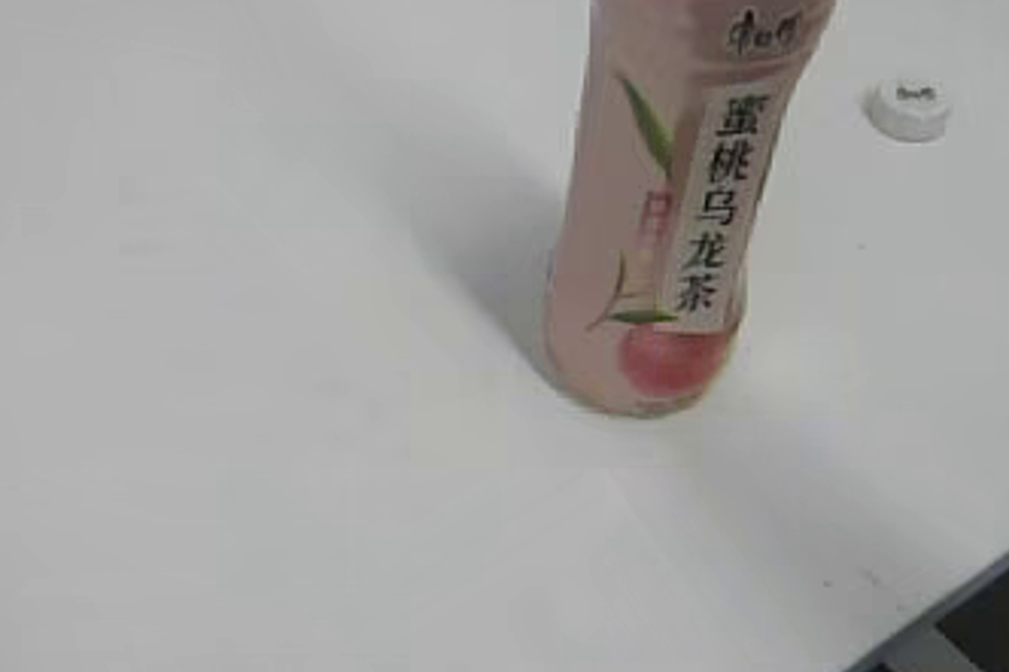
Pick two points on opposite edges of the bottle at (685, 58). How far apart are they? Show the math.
Real size ~ 5.3 cm
Endpoints: (595, 32), (790, 89)
Apparent size = sqrt((790 - 595)**2 + (89 - 32)**2) = 203 px
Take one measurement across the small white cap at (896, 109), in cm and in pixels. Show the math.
Real size ~ 3.0 cm
Endpoints: (867, 109), (949, 109)
Apparent size = 949 - 867 = 82 px
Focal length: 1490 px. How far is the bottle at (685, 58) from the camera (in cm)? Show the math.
Distance = focal length * real size / apparent size = 1490 * 5.3 / 203 = 38.9 cm
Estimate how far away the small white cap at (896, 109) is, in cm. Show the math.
Distance = focal length * real size / apparent size = 1490 * 3.0 / 82 = 54.5 cm
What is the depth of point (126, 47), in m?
0.604
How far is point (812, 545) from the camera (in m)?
0.454
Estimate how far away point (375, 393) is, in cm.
48.8
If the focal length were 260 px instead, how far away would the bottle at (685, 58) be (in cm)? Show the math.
Distance = focal length * real size / apparent size = 260 * 5.3 / 203 = 6.8 cm
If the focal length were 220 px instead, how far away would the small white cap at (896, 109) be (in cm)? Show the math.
Distance = focal length * real size / apparent size = 220 * 3.0 / 82 = 8.0 cm
